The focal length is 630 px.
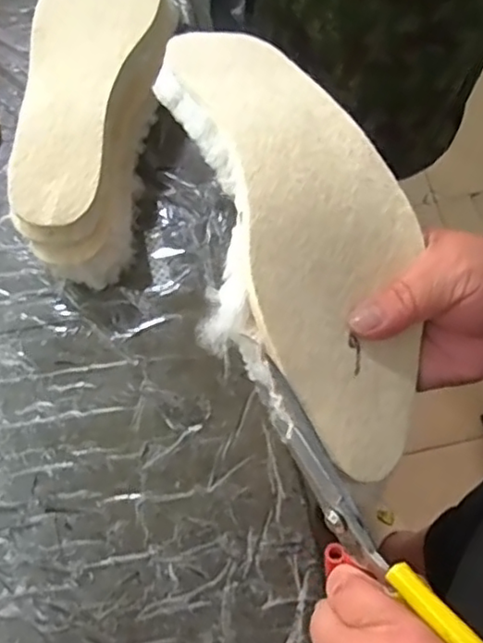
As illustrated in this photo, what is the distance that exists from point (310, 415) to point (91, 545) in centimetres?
25.9

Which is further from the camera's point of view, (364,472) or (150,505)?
(150,505)

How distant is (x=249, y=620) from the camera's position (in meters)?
0.44

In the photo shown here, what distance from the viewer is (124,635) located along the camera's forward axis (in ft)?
1.44

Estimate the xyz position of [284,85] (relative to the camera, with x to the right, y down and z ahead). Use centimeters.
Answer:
(2.3, -12.5, 32.4)

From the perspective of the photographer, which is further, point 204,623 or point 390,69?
point 390,69

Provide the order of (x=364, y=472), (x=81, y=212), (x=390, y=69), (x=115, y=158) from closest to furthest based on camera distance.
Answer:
1. (x=364, y=472)
2. (x=81, y=212)
3. (x=115, y=158)
4. (x=390, y=69)

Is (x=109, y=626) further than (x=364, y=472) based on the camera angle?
Yes

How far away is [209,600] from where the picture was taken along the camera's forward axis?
17.46 inches

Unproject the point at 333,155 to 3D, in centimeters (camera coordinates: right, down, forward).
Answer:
(4.4, -8.0, 29.8)

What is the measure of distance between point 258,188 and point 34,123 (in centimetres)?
24.0

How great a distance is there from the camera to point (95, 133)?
1.425 feet

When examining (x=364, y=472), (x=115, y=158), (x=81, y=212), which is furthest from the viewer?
(x=115, y=158)

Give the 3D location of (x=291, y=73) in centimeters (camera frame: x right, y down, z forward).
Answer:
(2.7, -13.6, 33.4)

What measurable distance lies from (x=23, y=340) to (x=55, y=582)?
0.18 metres

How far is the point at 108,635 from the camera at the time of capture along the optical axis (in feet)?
1.44

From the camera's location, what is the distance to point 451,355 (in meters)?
0.31

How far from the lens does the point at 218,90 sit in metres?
0.32

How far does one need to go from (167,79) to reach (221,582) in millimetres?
334

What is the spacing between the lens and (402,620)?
0.24 metres

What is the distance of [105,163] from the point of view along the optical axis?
449 millimetres

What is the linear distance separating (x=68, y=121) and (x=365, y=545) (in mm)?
339

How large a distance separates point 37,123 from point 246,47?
17.5 cm
